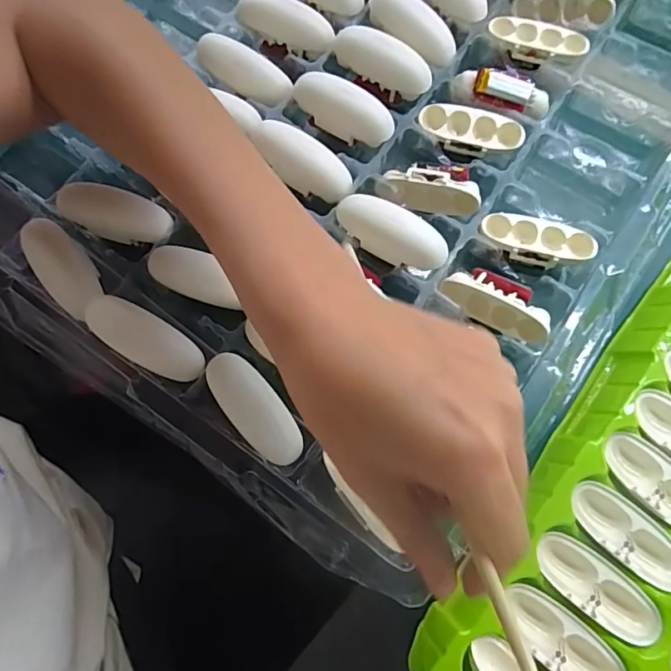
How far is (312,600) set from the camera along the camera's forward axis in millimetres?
532

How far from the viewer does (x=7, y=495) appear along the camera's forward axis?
0.811 ft

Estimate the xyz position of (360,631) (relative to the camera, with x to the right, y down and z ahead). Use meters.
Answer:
(0.062, 0.732, 1.248)

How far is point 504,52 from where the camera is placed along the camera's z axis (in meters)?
0.347

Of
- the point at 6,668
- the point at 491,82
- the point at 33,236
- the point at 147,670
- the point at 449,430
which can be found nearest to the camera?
the point at 449,430

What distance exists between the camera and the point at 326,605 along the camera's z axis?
0.530 m

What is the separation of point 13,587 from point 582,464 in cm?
28.4

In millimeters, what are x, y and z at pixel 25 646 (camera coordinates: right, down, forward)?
(-143, 143, 230)

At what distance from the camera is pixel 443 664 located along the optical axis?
23.3 cm

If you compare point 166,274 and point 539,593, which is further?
point 166,274

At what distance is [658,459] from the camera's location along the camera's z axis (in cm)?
27.1

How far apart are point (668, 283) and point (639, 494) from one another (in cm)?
13.1

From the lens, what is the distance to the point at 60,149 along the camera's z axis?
13.09 inches

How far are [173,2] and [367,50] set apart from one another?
0.153 metres

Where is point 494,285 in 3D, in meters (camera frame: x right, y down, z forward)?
(0.090, -0.028, 0.291)

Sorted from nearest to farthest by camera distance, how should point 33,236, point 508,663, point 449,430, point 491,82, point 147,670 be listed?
point 449,430 → point 508,663 → point 33,236 → point 491,82 → point 147,670

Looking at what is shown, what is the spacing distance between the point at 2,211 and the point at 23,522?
0.202m

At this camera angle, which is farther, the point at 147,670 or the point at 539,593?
the point at 147,670

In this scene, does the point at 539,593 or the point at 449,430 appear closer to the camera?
the point at 449,430

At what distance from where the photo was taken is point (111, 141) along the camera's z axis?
229 mm

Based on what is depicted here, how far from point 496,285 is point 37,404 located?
1.488 ft

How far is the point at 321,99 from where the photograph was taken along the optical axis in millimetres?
314

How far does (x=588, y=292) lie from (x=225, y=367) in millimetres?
203
